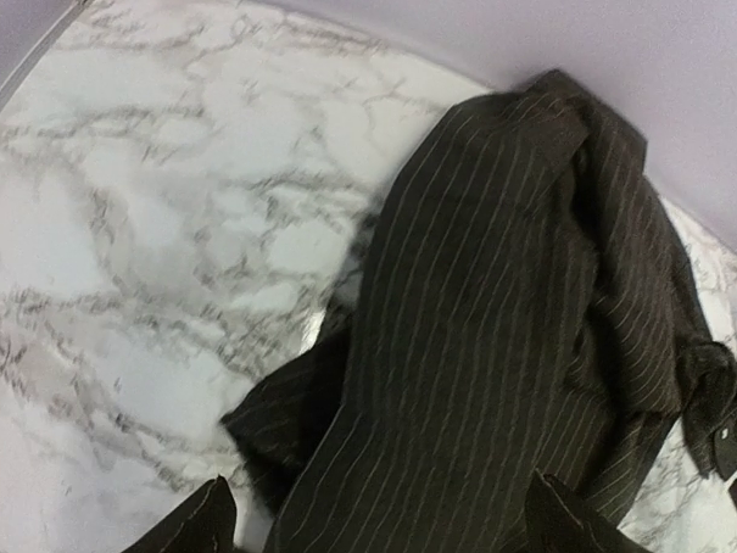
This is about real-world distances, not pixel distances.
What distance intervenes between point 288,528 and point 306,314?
12.2cm

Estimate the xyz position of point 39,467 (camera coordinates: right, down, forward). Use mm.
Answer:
(-177, 100, 155)

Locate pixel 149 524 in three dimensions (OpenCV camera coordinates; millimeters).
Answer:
(-116, 128, 167)

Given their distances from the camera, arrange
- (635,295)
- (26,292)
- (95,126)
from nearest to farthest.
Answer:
(26,292), (95,126), (635,295)

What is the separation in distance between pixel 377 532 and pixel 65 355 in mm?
195

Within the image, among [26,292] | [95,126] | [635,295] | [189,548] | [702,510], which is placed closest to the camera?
[189,548]

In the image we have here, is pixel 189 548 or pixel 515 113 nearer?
pixel 189 548

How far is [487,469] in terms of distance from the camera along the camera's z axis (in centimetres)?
21.4

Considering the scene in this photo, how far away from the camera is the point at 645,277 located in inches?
10.50

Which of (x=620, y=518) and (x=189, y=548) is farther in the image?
(x=620, y=518)

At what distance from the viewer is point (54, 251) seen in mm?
197

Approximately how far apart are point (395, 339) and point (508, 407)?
84mm

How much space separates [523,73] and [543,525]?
451 millimetres

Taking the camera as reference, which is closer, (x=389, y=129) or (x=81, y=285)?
(x=81, y=285)

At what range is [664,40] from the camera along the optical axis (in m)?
0.309

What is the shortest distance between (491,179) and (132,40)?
0.311m

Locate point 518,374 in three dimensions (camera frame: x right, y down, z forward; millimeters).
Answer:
(95, 62, 245)

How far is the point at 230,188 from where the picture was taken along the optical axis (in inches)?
9.98

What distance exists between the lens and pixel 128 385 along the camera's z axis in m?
0.190

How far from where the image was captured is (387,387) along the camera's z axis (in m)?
0.208

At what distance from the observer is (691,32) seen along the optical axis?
0.286 meters

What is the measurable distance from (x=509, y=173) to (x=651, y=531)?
1.173 ft

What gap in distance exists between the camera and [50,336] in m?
0.182
